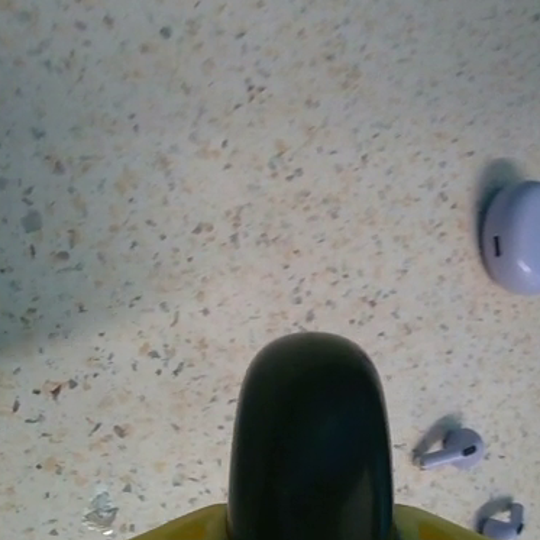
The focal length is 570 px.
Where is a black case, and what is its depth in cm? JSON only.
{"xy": [310, 435], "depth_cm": 6.5}
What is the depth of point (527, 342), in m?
0.268
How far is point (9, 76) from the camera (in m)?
0.124
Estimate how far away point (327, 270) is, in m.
0.186
